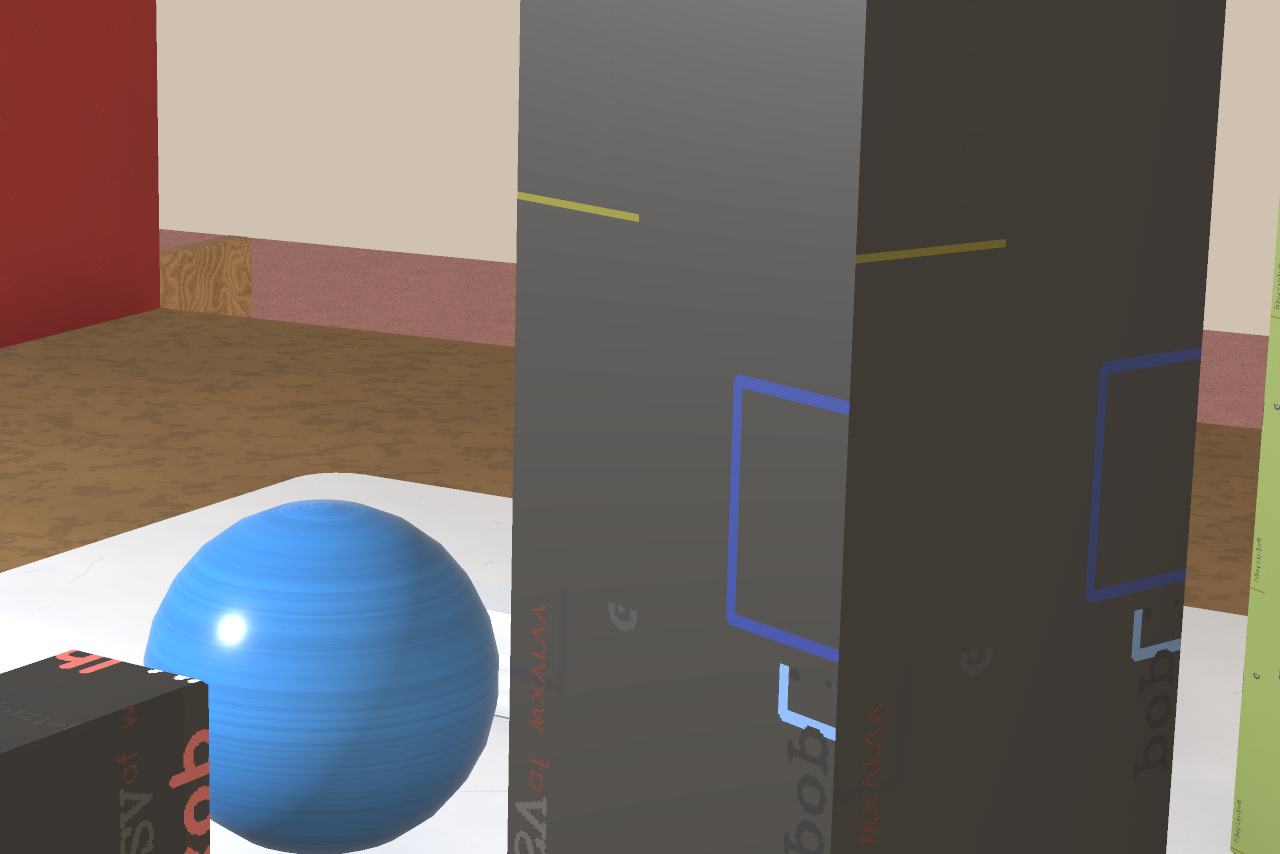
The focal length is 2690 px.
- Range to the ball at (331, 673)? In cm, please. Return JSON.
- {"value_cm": 50.2}
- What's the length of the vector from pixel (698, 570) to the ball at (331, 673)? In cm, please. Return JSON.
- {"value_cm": 16.4}
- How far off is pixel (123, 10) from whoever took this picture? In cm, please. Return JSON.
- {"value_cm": 111.9}
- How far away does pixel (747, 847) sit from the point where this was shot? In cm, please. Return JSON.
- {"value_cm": 35.3}
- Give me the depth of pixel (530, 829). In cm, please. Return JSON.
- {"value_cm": 39.1}
